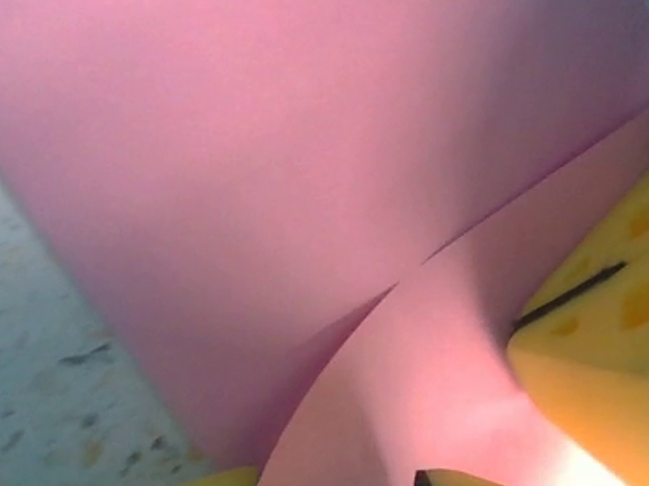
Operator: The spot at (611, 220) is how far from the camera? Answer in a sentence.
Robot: It's roughly 10.0 cm from the lens.
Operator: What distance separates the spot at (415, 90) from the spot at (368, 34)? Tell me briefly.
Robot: Somewhere around 1.1 cm.
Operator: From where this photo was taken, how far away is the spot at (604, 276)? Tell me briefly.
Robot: Estimated at 8.7 cm.
